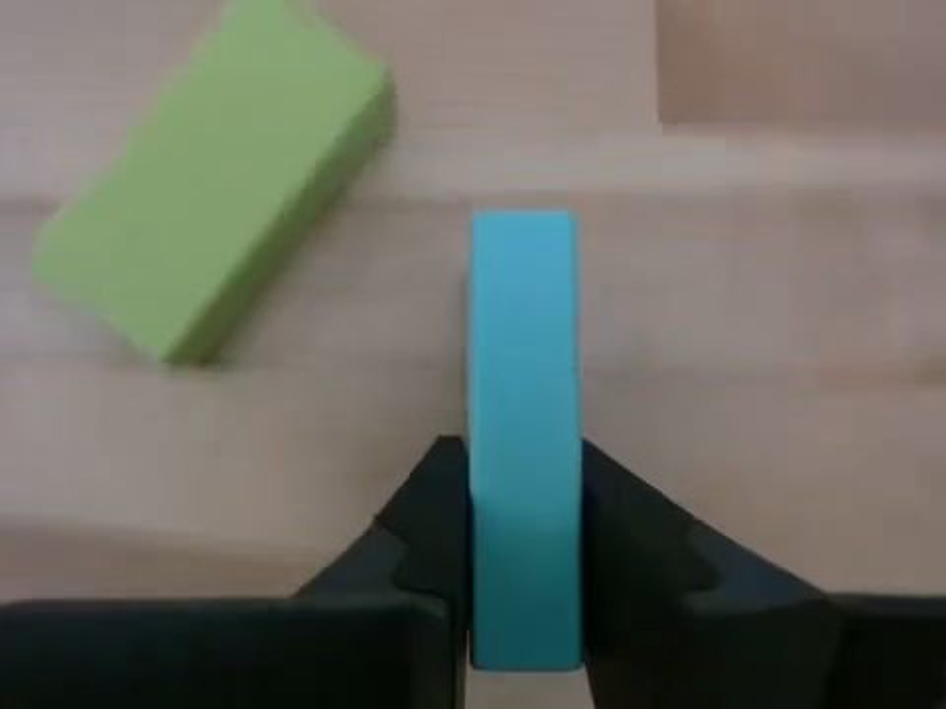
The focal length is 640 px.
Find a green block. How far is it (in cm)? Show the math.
Location: (162, 249)
Edge pixels: (146, 120), (295, 239)
Apparent size = √((295 − 146)² + (239 − 120)²) = 191 px
Real size ≈ 3.0 cm
Depth = focal length × real size / apparent size = 640 × 3.0 / 191 = 10.1 cm
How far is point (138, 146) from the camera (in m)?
0.102
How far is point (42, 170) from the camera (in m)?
0.114
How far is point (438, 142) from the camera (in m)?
0.119
